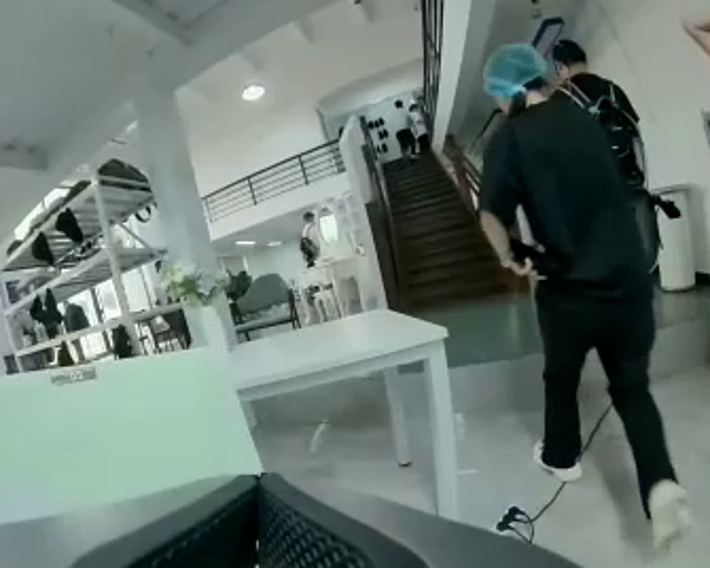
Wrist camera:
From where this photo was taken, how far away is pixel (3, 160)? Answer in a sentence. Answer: The camera is separated from pixel (3, 160) by 5.6 feet.
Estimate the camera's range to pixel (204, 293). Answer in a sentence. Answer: The distance from the camera to pixel (204, 293) is 3.2 feet.
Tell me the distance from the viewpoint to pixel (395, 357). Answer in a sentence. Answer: Pixel (395, 357) sits 2.8 feet from the camera.
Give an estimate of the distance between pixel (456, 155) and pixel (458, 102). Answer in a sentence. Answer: A string stretched from pixel (456, 155) to pixel (458, 102) would measure 4.0 feet.
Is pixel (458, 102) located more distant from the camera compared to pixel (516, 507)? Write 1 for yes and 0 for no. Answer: 1
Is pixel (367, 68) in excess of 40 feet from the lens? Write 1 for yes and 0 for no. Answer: 0
